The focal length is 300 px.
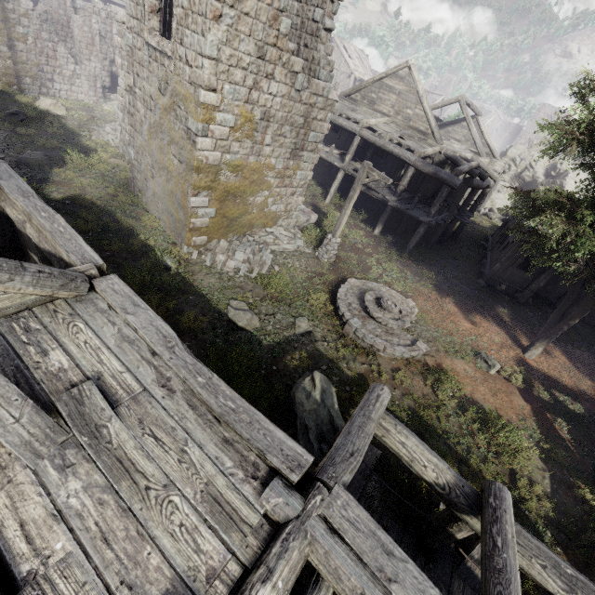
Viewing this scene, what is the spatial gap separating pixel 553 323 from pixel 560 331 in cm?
55

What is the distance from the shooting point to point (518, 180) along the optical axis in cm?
3391

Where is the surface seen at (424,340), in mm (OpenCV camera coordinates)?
(5175, 1763, 12133)

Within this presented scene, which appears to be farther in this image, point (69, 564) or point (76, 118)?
point (76, 118)

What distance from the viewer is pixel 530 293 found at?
56.0 ft

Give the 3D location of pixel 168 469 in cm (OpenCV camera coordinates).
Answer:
(-140, 186, 323)

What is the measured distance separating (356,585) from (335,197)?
825 inches

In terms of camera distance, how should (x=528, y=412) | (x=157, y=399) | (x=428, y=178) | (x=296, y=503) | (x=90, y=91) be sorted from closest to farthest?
(x=296, y=503) < (x=157, y=399) < (x=528, y=412) < (x=428, y=178) < (x=90, y=91)

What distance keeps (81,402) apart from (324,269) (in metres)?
11.5

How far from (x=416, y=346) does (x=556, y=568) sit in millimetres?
7030

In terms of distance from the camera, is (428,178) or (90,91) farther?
(90,91)

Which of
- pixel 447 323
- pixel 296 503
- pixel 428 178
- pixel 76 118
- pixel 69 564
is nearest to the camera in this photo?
pixel 69 564

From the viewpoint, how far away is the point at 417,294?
48.9 ft

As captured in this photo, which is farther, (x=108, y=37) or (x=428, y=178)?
(x=108, y=37)

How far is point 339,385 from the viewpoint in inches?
362

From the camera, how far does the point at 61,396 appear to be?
3.35m

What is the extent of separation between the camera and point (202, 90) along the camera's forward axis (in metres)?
8.78

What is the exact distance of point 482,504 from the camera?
4570mm

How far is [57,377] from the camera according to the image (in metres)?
3.64

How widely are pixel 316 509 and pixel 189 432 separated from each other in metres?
1.69

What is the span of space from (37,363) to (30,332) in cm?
57

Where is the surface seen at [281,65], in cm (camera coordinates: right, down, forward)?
(-54, -766, 983)

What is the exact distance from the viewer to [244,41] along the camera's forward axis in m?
8.68
